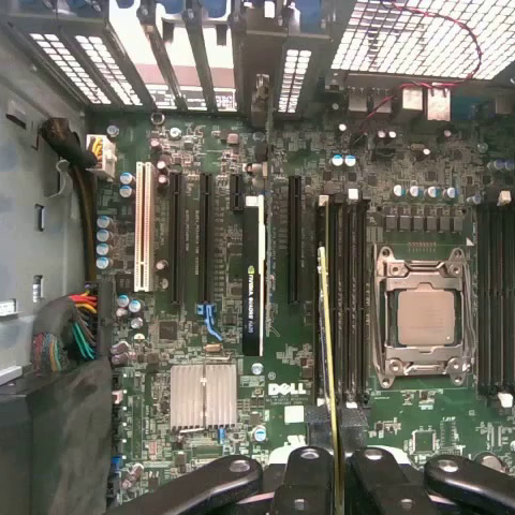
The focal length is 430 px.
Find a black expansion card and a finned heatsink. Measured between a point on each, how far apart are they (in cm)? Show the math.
Black expansion card: at (252, 279), depth: about 23.3 cm
Finned heatsink: at (203, 394), depth: about 28.7 cm
Offset in the image plane: about 8.9 cm
Depth offset = 28.7 - 23.3 = 5.4 cm
Straight-line distance = sqrt(offset in the image plane^2 + depth offset^2) = sqrt(8.9^2 + 5.4^2) = 10.4 cm
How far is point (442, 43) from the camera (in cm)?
24.1
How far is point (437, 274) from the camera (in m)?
0.313
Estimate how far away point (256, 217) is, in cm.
23.4
